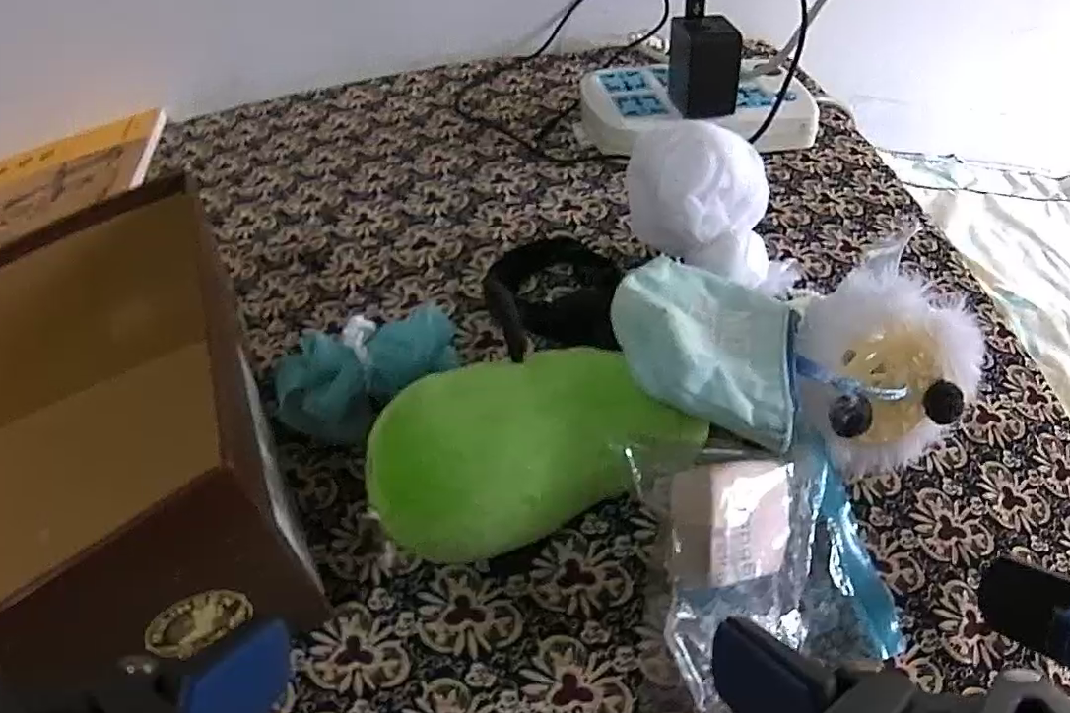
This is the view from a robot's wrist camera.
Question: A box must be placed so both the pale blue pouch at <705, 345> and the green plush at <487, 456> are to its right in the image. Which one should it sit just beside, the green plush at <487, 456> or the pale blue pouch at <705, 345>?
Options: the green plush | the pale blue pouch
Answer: the green plush

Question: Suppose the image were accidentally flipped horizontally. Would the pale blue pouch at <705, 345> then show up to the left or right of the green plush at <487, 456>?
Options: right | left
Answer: left

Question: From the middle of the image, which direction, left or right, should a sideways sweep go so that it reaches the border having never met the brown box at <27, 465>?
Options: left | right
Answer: right

